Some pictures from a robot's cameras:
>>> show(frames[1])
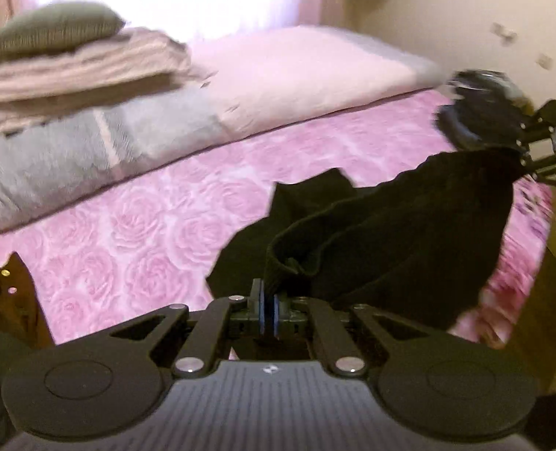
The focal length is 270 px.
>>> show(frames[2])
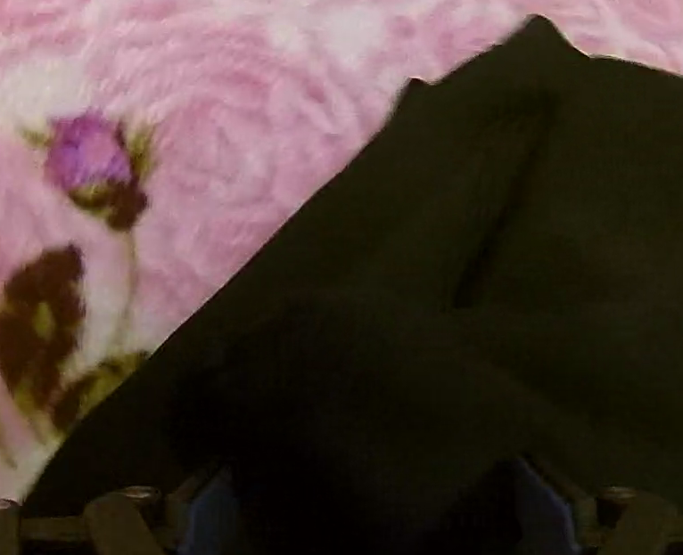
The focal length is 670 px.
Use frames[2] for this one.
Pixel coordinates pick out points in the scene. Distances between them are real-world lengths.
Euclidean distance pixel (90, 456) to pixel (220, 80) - 16.3 cm.
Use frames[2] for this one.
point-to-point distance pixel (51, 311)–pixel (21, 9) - 14.2 cm.
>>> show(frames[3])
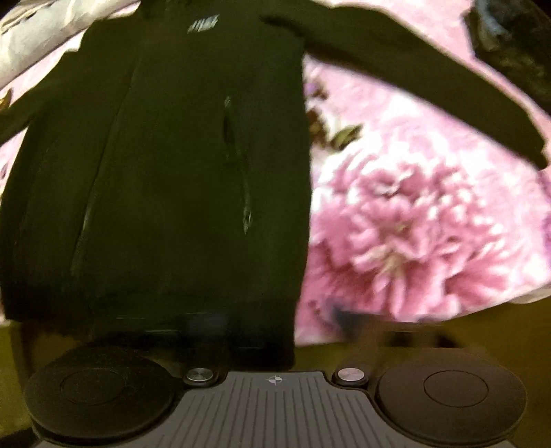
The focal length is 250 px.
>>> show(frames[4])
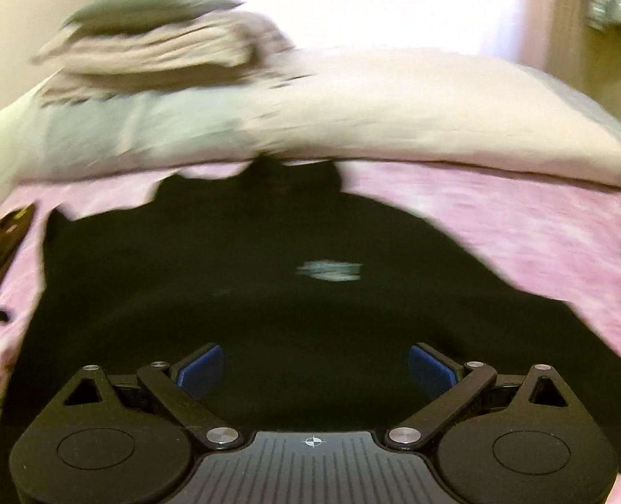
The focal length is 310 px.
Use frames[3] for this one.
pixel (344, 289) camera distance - 25.5 cm.
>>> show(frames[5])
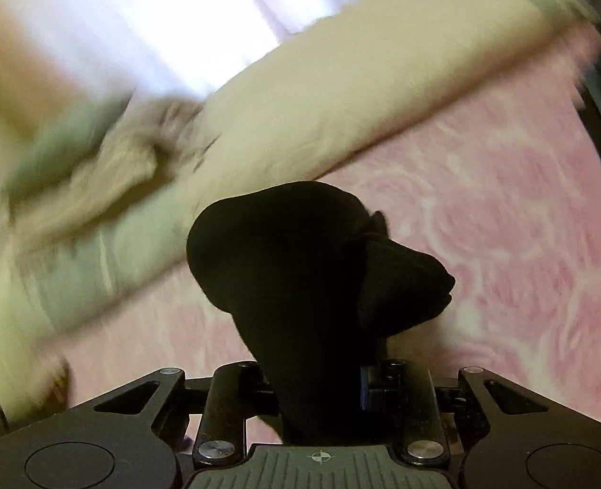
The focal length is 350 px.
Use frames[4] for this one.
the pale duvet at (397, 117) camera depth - 51.6 cm.
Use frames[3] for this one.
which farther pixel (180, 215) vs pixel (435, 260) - Pixel (435, 260).
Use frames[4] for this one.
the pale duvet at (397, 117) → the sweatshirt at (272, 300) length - 39.2 cm.
